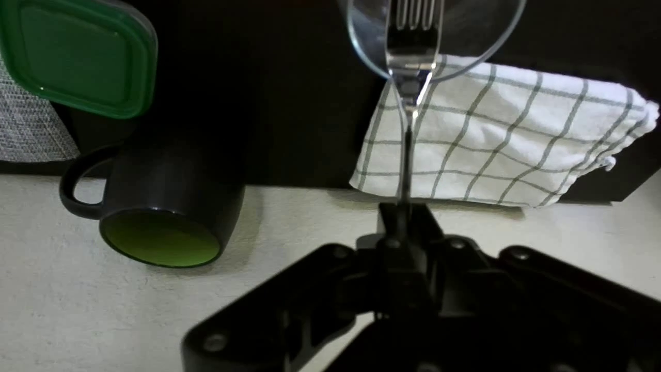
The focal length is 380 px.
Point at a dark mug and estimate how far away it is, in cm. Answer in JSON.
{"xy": [168, 207], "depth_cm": 25.7}
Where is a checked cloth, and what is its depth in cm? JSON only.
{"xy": [522, 128], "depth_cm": 32.1}
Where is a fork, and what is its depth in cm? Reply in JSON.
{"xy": [414, 21], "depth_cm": 15.5}
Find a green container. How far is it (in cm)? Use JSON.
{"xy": [79, 44], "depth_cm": 23.9}
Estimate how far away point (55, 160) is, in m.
0.37
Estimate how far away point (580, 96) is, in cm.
30.2
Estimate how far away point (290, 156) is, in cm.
37.8
